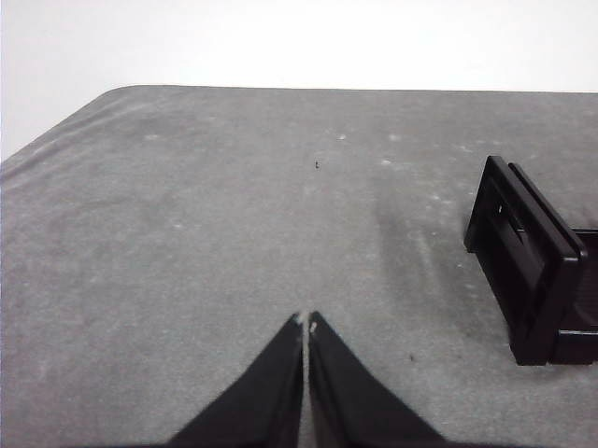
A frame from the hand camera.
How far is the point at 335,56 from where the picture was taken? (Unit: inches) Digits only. 25.9
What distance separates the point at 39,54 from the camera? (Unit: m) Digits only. 0.680
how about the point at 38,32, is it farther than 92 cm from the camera No.
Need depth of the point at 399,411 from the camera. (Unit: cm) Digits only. 7.5
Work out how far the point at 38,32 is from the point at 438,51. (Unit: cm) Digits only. 62.0
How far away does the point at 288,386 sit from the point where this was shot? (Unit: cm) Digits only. 8.7
